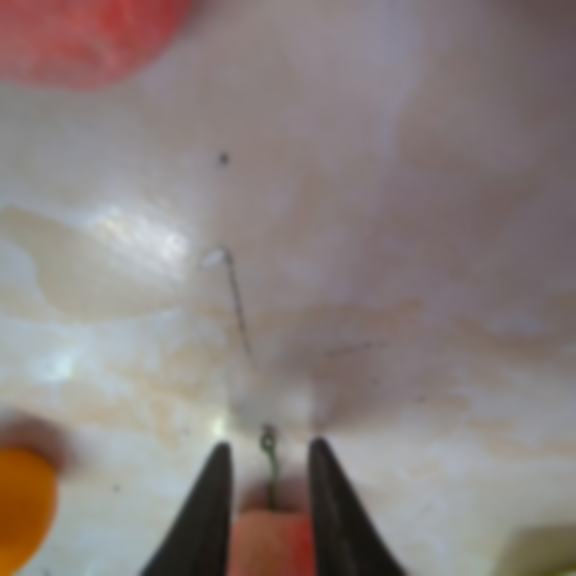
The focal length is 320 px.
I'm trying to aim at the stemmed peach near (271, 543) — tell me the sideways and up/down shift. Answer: right by 0.0 inches / down by 1.2 inches
